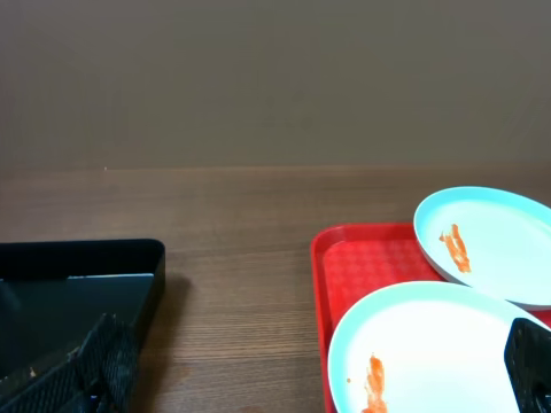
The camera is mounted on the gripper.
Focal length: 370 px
Compared with the jaws, the black tray at x=36, y=288 is off to the left.
Depth-wise, along the approach, the black tray at x=36, y=288 lies in front of the fingers by 0.204m.
